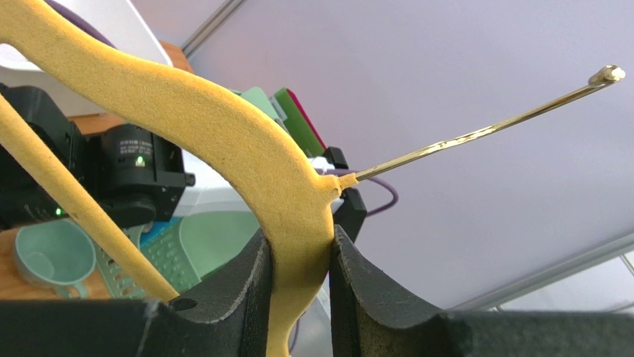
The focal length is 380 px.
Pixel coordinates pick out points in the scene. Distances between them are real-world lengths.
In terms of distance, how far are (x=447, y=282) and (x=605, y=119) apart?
0.478 metres

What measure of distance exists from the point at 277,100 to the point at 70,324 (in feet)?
2.152

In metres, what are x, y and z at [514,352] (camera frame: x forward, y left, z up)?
(0.031, -0.017, -0.015)

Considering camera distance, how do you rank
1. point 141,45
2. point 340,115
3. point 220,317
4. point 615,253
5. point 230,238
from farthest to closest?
point 340,115 → point 615,253 → point 141,45 → point 230,238 → point 220,317

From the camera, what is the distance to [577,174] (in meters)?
0.800

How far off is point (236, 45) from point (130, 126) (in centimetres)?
86.1

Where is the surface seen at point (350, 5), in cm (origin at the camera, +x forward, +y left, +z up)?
(97.1, -8.4, 44.3)

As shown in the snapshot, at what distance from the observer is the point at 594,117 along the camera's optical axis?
786 mm

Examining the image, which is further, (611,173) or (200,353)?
(611,173)

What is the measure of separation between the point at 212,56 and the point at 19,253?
854mm

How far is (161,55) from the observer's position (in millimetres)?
687

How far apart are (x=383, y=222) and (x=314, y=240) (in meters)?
0.854

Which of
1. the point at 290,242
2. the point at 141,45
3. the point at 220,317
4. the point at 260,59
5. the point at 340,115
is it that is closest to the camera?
the point at 220,317

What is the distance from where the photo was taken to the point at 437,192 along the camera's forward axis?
90.6 cm

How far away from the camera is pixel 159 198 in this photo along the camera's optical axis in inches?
12.29

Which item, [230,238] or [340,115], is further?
[340,115]

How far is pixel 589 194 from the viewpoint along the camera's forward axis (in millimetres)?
795

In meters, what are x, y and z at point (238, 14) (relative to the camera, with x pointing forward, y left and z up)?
(1.100, 0.233, 0.481)

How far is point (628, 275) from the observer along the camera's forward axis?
321.5 centimetres

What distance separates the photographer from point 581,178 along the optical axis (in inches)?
31.41

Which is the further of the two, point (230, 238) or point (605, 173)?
point (605, 173)

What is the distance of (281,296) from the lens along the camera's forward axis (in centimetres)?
13.1

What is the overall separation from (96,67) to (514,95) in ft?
2.944
